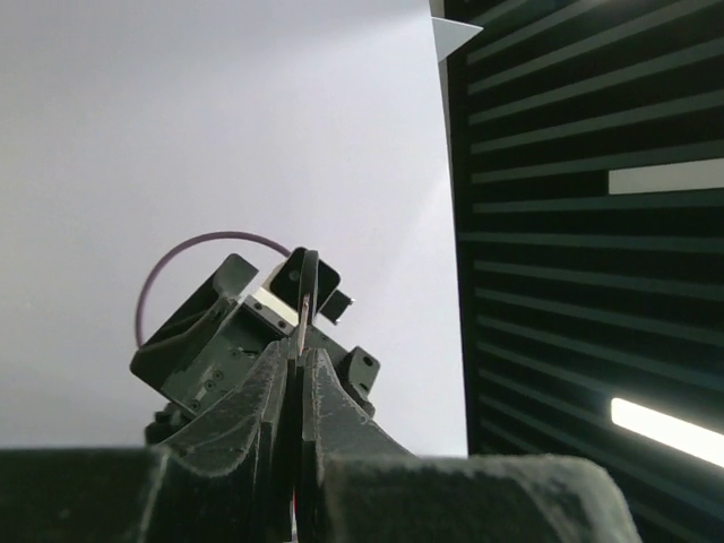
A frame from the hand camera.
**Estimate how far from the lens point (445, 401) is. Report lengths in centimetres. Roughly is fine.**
99 centimetres

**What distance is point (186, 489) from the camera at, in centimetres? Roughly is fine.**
4 centimetres

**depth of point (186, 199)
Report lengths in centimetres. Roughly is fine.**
77 centimetres

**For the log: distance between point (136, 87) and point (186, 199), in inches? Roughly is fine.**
7 inches

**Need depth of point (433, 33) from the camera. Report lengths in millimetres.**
948 millimetres

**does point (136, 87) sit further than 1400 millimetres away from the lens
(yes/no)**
no

